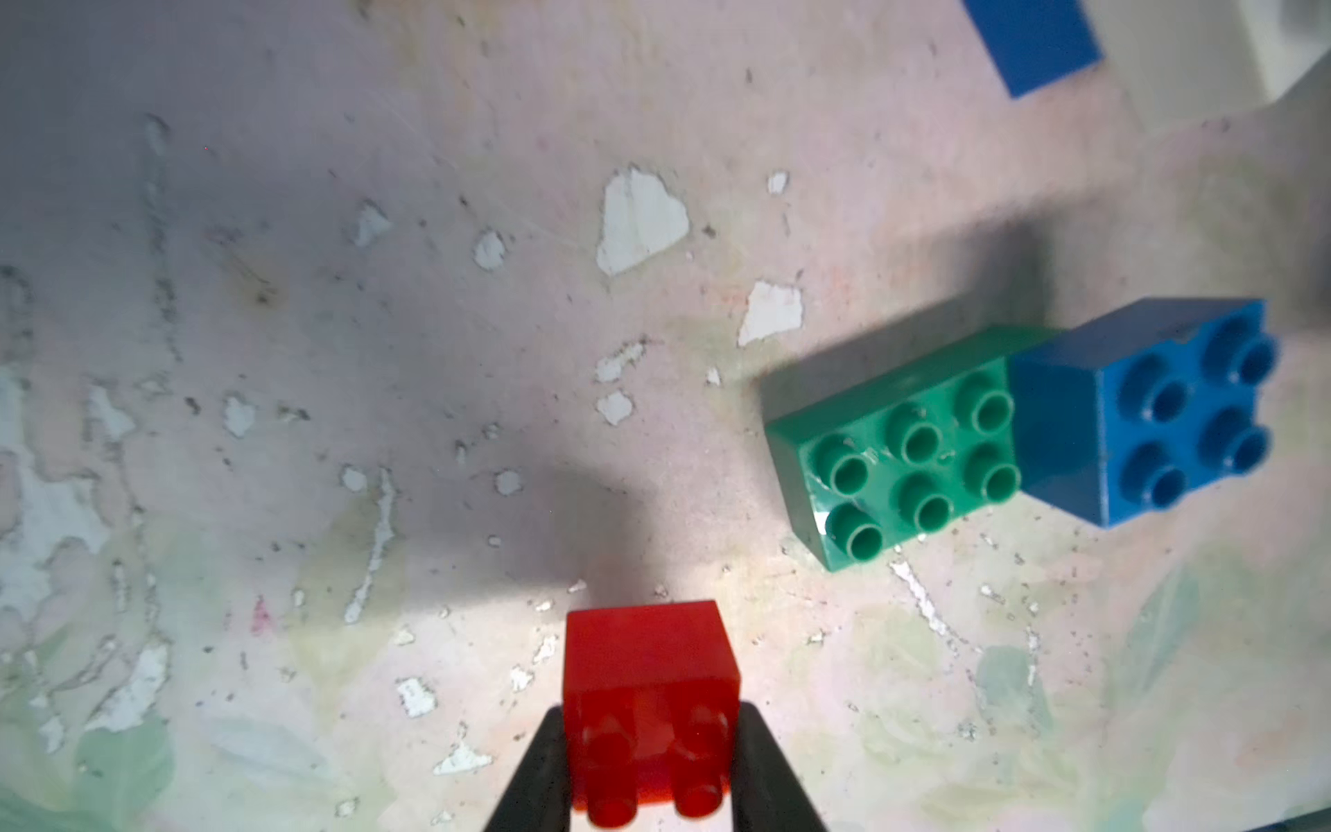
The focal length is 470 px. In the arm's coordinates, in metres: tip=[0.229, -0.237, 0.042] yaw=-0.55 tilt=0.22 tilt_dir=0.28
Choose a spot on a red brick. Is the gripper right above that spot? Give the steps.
Red brick: pixel (649, 670)
Spot straight below the gripper: (651, 710)
Gap right in the image ≈ 0.000 m
Gap up in the image ≈ 0.014 m
Image right, in the arm's axes = (cos(yaw), sin(yaw)) = (cos(-0.55), sin(-0.55)) = (0.853, -0.523)
Image up, in the arm's axes = (-sin(yaw), cos(yaw)) = (0.523, 0.853)
Move = gap right × image right + gap up × image up = 0.000 × (0.853, -0.523) + 0.014 × (0.523, 0.853) = (0.007, 0.012) m
Target = tip + move = (0.229, -0.237) + (0.007, 0.012) = (0.236, -0.225) m
Length of the move = √(0.007² + 0.012²) = 0.014 m
Lined up (within 0.02 m)? 0.014 < 0.02, so yes
